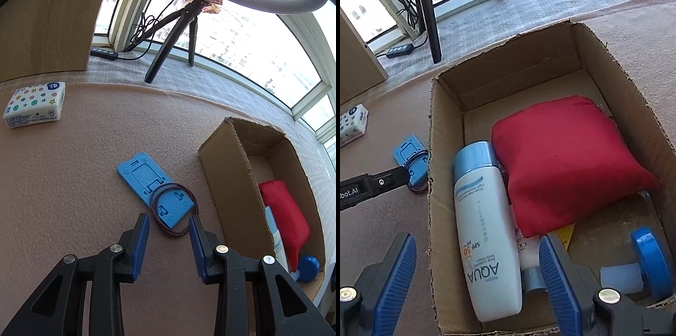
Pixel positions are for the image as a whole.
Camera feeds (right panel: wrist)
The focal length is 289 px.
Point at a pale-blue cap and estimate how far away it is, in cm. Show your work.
Location: (475, 158)
Opposite edges: (452, 166), (493, 151)
Size in the image = sqrt((493 - 452)^2 + (166 - 151)^2) = 44 px
Actual size: about 3.8 cm
Depth = focal length * actual size / size in the image = 289 * 3.8 / 44 = 25.0 cm
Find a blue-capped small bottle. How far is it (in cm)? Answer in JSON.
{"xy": [648, 266], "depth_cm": 13.0}
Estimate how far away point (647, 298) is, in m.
0.156
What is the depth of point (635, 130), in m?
0.199
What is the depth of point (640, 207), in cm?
19.2
